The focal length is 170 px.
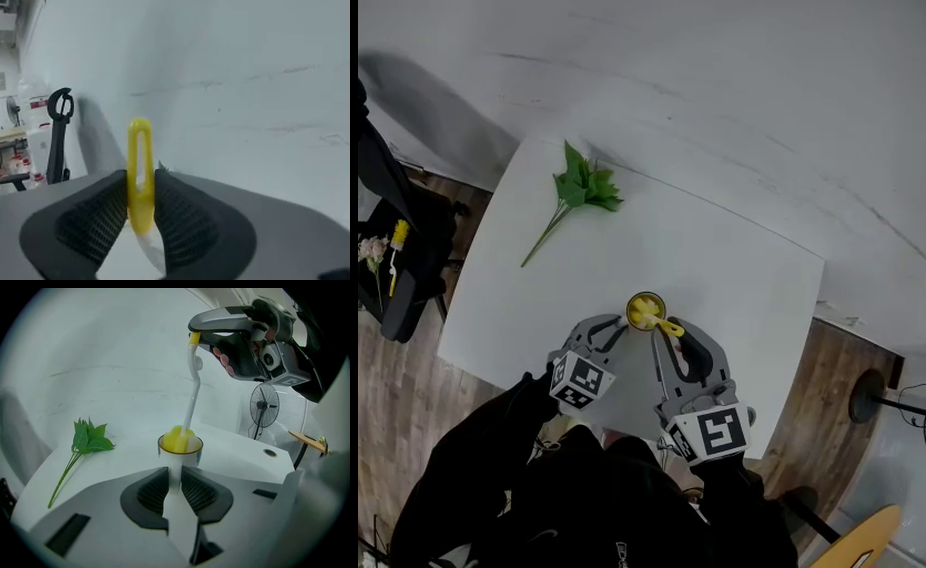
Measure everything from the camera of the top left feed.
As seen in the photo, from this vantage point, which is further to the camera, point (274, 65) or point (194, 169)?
point (194, 169)

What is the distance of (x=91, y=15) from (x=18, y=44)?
559.8 cm

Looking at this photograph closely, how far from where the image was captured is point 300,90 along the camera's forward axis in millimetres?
303

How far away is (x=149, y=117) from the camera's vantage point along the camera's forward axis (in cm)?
59.6

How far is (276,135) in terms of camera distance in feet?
1.195

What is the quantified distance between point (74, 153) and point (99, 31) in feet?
3.546

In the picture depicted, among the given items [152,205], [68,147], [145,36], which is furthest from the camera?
[68,147]

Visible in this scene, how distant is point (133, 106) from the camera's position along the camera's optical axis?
2.090 feet

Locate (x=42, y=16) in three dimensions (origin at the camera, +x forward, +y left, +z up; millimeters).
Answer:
(1257, 1490, 1305)

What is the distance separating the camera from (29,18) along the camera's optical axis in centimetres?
180.4

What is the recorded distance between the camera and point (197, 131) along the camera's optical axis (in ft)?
1.608

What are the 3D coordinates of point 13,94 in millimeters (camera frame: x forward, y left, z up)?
(4115, 5258, 1127)

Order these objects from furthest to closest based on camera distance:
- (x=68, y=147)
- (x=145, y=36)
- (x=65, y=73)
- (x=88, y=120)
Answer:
(x=68, y=147)
(x=65, y=73)
(x=88, y=120)
(x=145, y=36)

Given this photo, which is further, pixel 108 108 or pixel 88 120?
pixel 88 120

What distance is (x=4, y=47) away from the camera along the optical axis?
11.253ft

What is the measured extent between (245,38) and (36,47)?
2650 mm

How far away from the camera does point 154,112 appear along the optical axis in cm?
57.5

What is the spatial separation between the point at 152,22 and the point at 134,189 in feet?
1.704

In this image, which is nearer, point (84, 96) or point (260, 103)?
point (260, 103)

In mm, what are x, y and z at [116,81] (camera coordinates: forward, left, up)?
(660, 235, 233)

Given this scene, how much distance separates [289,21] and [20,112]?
5790mm

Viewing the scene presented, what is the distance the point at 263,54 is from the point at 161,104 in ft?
1.068

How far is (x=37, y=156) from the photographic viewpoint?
4.849ft
